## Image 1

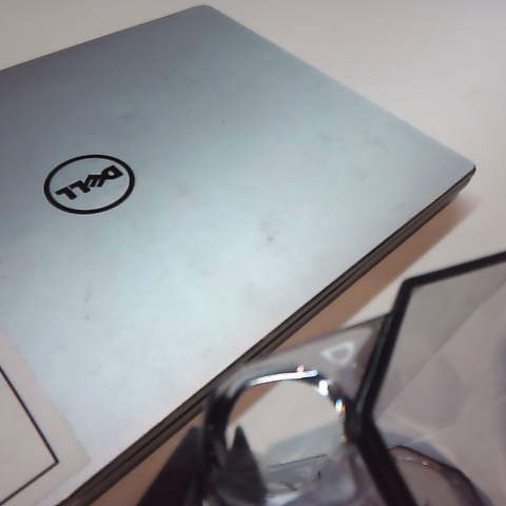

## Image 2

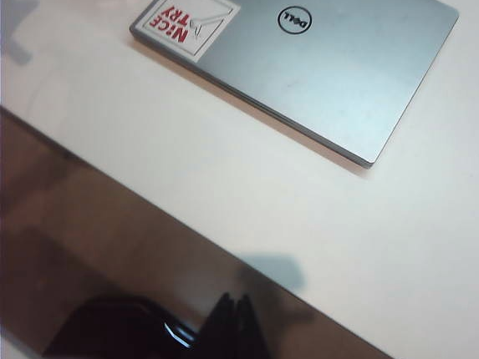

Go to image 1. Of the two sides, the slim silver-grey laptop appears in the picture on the left.
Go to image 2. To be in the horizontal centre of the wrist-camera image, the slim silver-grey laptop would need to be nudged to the left.
